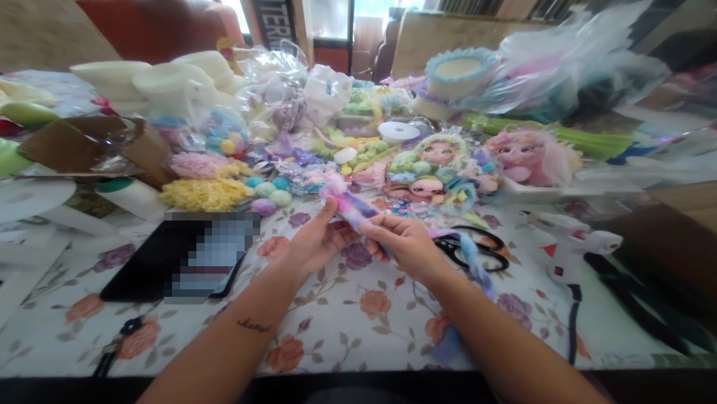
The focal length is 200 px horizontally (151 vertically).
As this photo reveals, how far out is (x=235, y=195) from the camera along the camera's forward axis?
31.9cm

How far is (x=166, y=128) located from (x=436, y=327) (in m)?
0.572

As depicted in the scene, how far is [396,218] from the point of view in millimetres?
244

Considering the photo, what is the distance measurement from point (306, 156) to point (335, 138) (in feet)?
0.267

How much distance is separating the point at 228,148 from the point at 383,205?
0.319m

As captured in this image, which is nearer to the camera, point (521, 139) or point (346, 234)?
point (346, 234)

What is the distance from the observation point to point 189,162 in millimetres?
295

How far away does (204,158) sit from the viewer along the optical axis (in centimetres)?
31.3

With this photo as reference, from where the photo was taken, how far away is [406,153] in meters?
0.387

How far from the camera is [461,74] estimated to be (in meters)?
0.416

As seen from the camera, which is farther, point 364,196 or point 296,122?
point 296,122

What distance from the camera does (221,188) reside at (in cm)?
30.6

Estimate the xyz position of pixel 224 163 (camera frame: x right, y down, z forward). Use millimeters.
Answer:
(-241, -92, 348)

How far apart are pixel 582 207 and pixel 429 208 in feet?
0.947

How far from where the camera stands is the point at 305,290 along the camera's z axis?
258 mm

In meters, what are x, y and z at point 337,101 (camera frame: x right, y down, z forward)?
(-0.049, -0.309, 0.453)

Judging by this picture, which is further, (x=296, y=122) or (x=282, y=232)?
(x=296, y=122)

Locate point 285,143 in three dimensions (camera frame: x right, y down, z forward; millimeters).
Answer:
(-157, -169, 423)

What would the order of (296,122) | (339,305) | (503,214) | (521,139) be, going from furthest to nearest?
(296,122) → (503,214) → (521,139) → (339,305)

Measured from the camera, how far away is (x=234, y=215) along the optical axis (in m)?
0.393

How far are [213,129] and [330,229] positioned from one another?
315 millimetres

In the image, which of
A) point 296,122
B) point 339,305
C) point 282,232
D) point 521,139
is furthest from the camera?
point 296,122

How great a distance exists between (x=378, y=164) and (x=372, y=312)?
316mm
